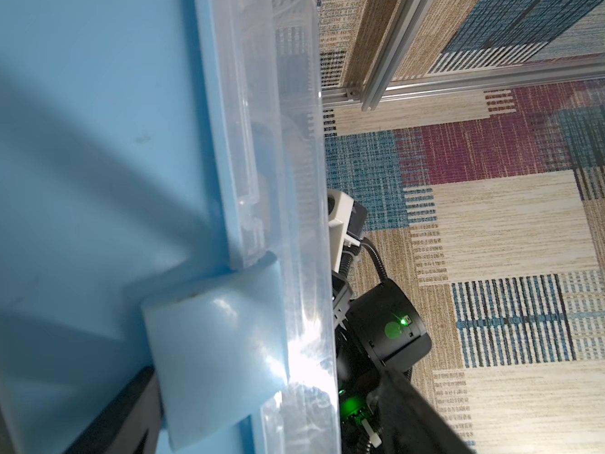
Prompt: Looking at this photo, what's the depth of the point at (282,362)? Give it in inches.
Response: 4.4 inches from the camera.

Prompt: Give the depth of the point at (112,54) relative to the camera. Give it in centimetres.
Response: Around 7.0 centimetres.

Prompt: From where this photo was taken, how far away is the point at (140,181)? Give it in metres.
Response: I'd estimate 0.078 metres.

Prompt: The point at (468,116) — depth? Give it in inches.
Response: Maybe 29.0 inches.

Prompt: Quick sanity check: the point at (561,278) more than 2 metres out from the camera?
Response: nope

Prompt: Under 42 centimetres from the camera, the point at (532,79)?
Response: nope

